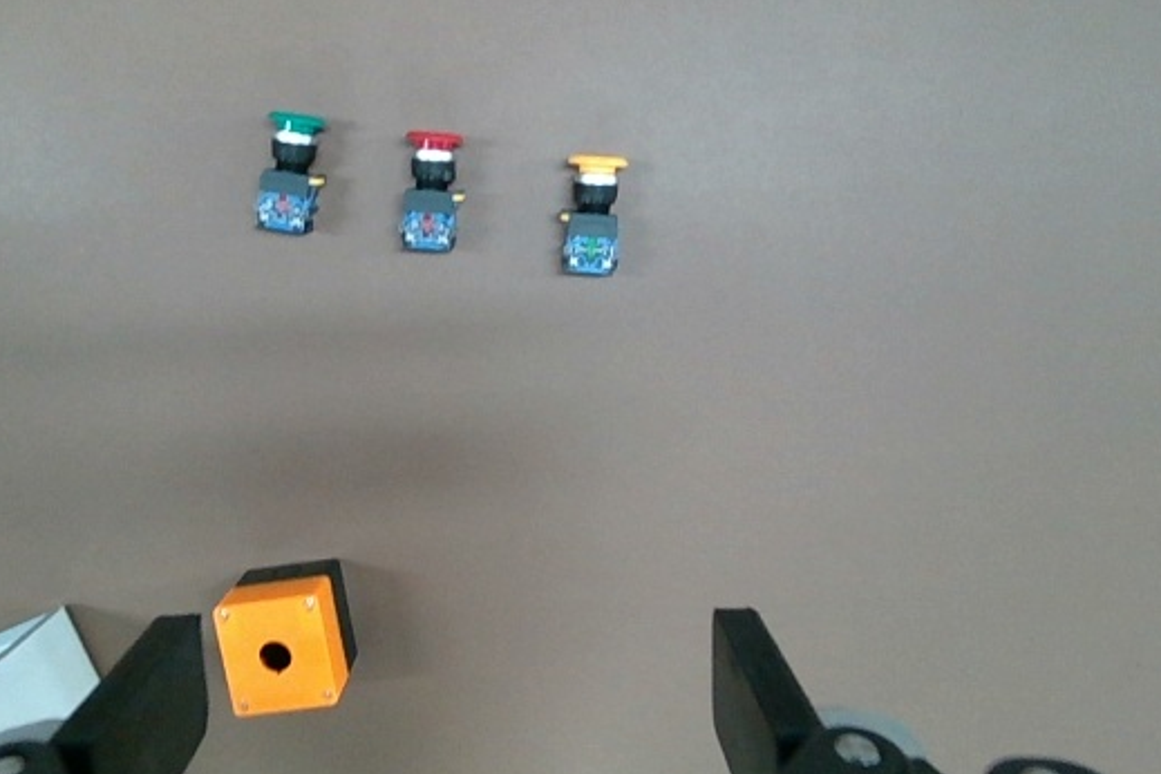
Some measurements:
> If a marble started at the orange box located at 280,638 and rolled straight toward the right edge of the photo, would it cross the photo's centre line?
yes
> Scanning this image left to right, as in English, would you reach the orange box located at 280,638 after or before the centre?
before
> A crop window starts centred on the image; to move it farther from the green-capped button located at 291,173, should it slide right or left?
right
